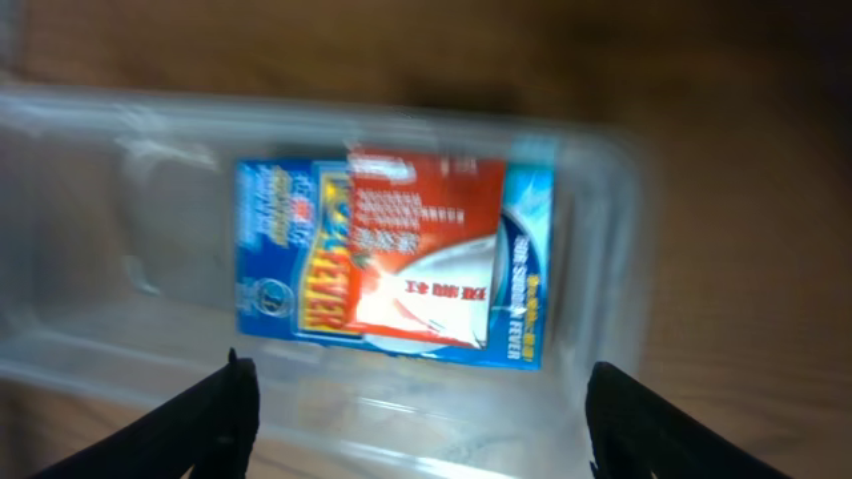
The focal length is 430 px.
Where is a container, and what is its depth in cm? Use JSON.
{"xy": [120, 331], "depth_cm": 30.8}
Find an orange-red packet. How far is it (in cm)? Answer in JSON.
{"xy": [454, 186], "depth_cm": 19.5}
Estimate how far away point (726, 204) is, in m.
0.220
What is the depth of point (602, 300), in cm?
23.7
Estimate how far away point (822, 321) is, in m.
0.216
